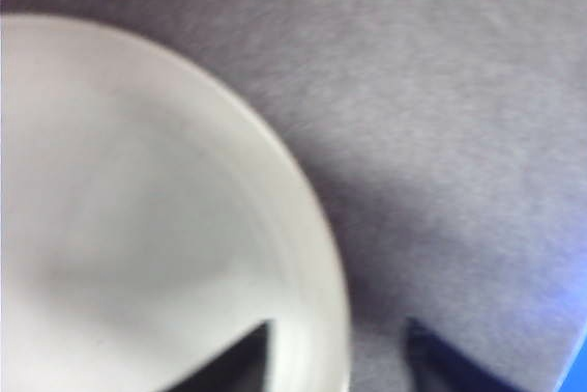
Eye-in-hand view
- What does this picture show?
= A close view of part of a round off-white dish on a plain grey surface, with two dark gripper tips at the bottom and a bit of bright blue in the lower right corner.
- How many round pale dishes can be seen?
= Just one
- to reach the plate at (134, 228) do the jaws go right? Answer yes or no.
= No.
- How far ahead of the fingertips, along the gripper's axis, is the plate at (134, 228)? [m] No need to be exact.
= 0.04
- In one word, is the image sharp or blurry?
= Blurry
